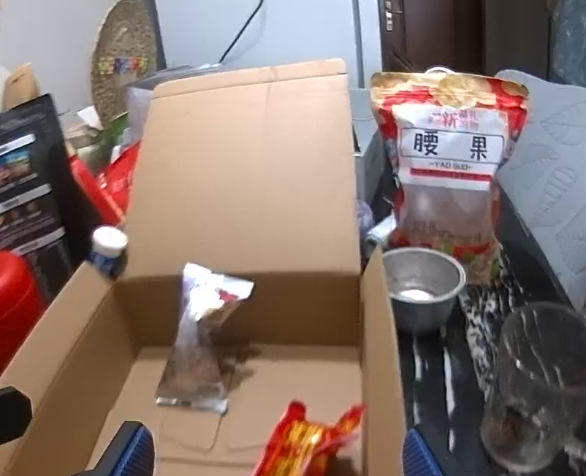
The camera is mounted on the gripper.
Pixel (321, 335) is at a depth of four hundred twenty-three millimetres.
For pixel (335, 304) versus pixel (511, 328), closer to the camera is pixel (511, 328).
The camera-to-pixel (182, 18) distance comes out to nine hundred sixty-two millimetres.
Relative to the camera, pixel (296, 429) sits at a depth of three hundred seven millimetres.
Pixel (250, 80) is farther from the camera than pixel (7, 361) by one hundred sixty-eight millimetres.
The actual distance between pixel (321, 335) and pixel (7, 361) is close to two hundred ninety-three millimetres.
